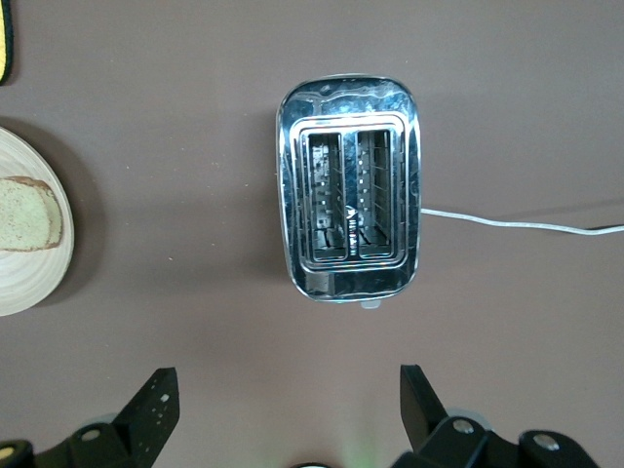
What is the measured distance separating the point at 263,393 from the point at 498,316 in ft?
1.414

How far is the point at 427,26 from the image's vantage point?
1.761 ft

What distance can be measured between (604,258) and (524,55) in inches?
14.17

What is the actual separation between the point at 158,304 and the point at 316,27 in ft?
1.628

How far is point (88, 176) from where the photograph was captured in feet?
1.893

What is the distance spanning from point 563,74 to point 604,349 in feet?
1.568

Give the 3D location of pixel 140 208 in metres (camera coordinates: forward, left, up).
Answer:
(0.589, 0.272, 0.043)

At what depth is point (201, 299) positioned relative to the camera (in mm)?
625

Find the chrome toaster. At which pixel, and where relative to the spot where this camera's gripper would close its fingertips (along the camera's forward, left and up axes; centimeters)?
(348, 214), offset (25.3, -4.9, 8.2)

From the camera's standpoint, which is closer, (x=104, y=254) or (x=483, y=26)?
(x=483, y=26)

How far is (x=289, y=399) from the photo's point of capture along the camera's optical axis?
2.206 feet

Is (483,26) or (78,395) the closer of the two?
(483,26)

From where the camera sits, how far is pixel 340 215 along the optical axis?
47.9 centimetres

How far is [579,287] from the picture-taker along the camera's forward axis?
0.635 m

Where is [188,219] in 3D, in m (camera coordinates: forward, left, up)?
(0.594, 0.198, 0.025)

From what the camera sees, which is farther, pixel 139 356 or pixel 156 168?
pixel 139 356

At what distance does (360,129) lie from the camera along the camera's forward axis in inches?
15.48

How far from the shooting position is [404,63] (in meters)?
0.547
